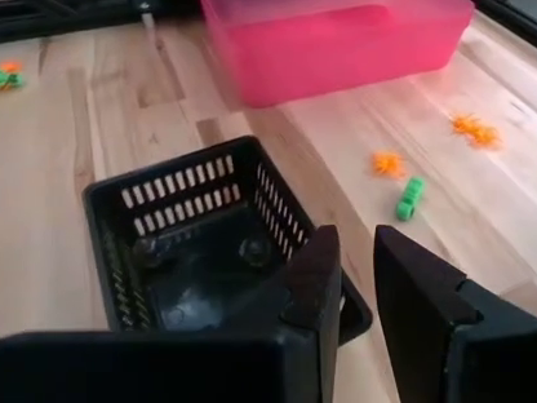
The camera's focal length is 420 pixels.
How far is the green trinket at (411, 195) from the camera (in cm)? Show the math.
True size: about 3.8 cm
Edges: (399, 220), (421, 177)
Size in pixels = sqrt((421 - 399)^2 + (220 - 177)^2) = 48 px
Distance = focal length * true size / size in pixels = 420 * 3.8 / 48 = 33.2 cm
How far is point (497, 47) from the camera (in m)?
0.500
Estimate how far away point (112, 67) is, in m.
0.441
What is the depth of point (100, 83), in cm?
41.9
